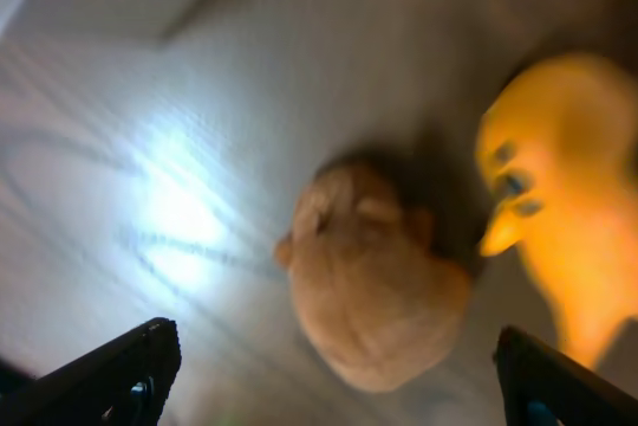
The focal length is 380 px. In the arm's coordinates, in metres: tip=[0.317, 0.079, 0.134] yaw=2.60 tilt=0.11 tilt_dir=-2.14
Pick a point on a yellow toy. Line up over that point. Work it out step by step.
Yellow toy: at (612, 255)
Where the gripper would land: (335, 219)
Offset right in the image ≈ 0.132 m
Offset up in the image ≈ -0.013 m
Image right, in the arm's axes = (cos(yaw), sin(yaw)) = (cos(2.60), sin(2.60)) = (-0.857, 0.516)
Image up, in the arm's axes = (-sin(yaw), cos(yaw)) = (-0.516, -0.857)
Move = offset right × image right + offset up × image up = 0.132 × (-0.857, 0.516) + (-0.013) × (-0.516, -0.857) = (-0.106, 0.079) m
New position = tip + move = (0.317, 0.079) + (-0.106, 0.079) = (0.211, 0.158) m
Length of the move = √((-0.106)² + 0.079²) = 0.132 m
Lined up before moving (within 0.02 m)? 0.132 ≥ 0.02, so no
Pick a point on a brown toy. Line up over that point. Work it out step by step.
Brown toy: at (381, 296)
Where the gripper would land: (335, 219)
Offset right in the image ≈ 0.021 m
Offset up in the image ≈ -0.032 m
Image right, in the arm's axes = (cos(yaw), sin(yaw)) = (cos(2.60), sin(2.60)) = (-0.857, 0.516)
Image up, in the arm's axes = (-sin(yaw), cos(yaw)) = (-0.516, -0.857)
Move = offset right × image right + offset up × image up = 0.021 × (-0.857, 0.516) + (-0.032) × (-0.516, -0.857) = (-0.001, 0.038) m
New position = tip + move = (0.317, 0.079) + (-0.001, 0.038) = (0.316, 0.117) m
Length of the move = √((-0.001)² + 0.038²) = 0.038 m
Lined up before moving (within 0.02 m)? 0.038 ≥ 0.02, so no
